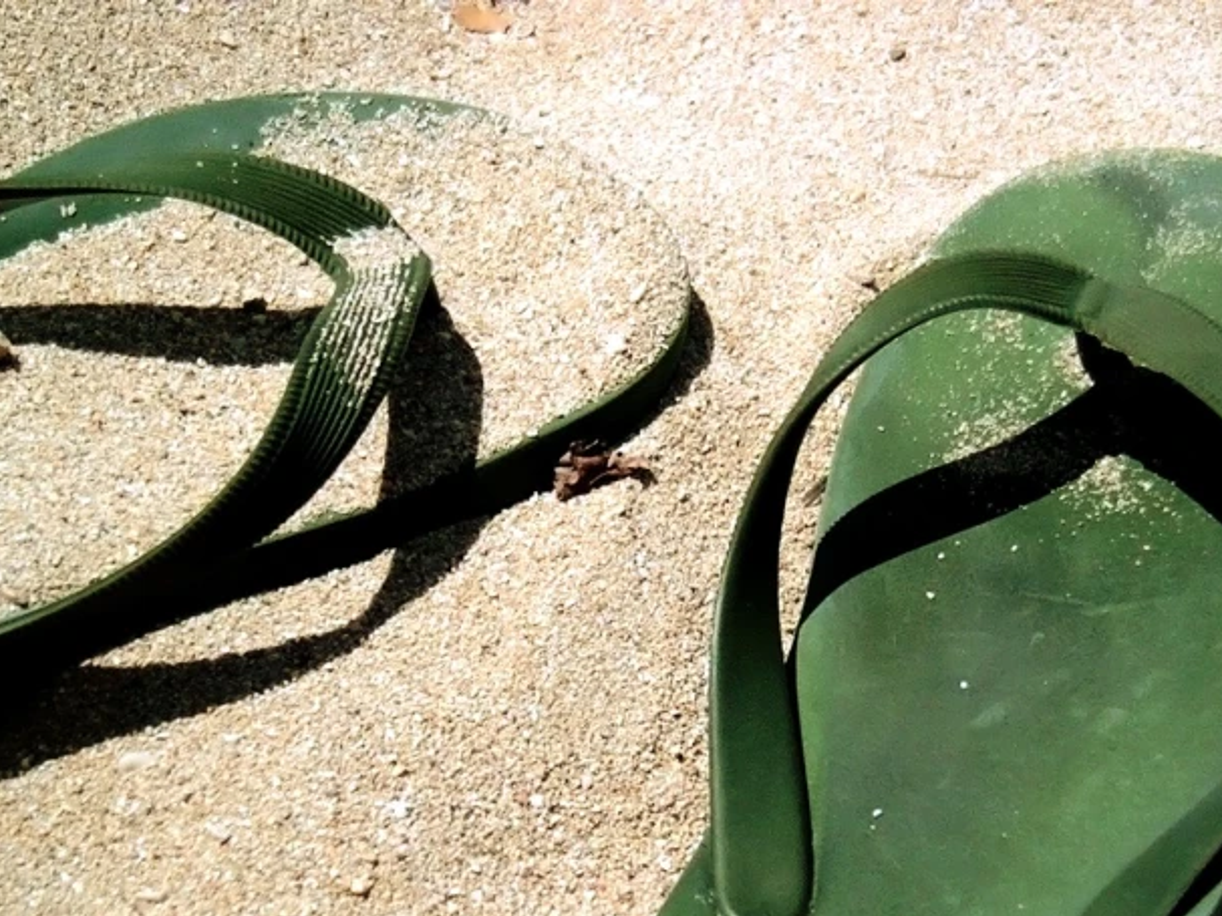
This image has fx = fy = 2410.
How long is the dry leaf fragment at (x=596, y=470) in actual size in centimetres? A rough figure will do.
2

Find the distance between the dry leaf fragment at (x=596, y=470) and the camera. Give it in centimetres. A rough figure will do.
49

